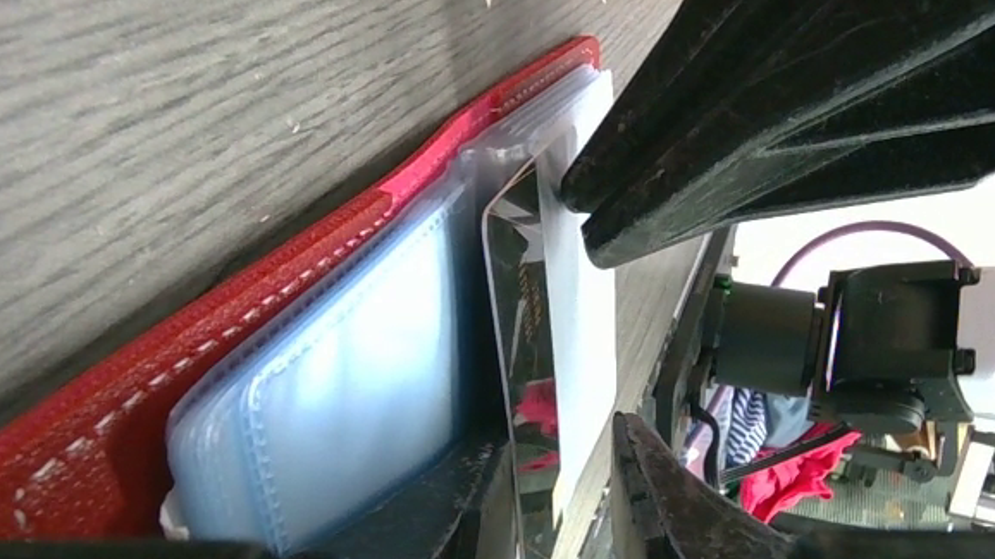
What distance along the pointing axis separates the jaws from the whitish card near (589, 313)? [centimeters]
2.6

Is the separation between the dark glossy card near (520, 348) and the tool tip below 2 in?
Yes

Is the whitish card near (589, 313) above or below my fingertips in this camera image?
Above

